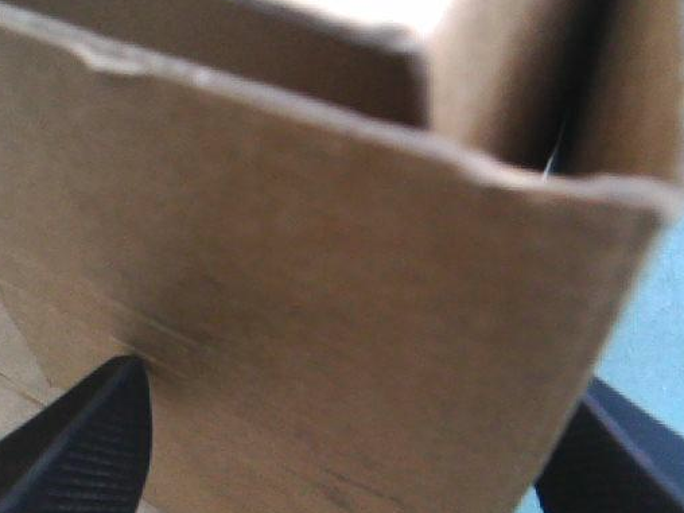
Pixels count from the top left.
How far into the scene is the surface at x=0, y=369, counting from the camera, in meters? 0.247
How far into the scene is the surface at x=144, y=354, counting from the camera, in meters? 0.127
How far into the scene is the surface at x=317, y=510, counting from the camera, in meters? 0.142
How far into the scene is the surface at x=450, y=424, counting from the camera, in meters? 0.092
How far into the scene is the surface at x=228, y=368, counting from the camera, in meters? 0.113
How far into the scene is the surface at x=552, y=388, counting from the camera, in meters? 0.077
